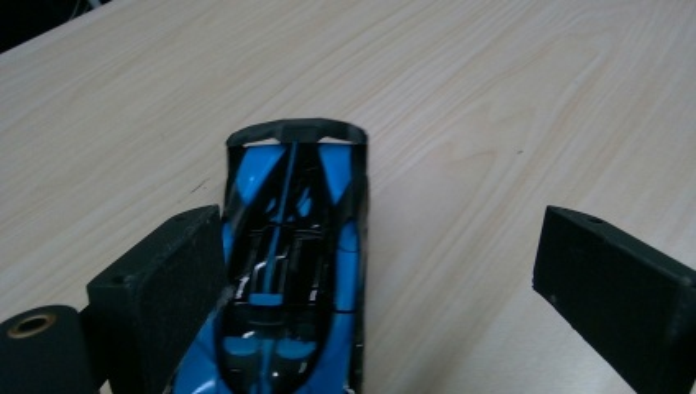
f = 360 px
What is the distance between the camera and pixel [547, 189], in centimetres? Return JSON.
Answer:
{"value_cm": 17.7}
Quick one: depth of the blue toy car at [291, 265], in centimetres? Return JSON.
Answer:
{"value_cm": 12.6}
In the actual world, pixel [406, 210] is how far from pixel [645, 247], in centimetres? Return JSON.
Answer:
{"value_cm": 11.3}
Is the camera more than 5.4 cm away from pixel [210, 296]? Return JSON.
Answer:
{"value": true}
